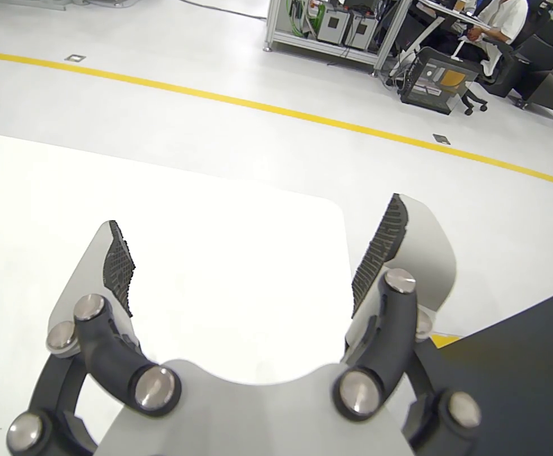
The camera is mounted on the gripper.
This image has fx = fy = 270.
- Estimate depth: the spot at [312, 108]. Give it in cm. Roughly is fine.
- 200 cm.
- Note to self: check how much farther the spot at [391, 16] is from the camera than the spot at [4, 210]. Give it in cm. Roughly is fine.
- Estimated 214 cm.
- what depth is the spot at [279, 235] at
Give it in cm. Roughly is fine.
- 39 cm from the camera.
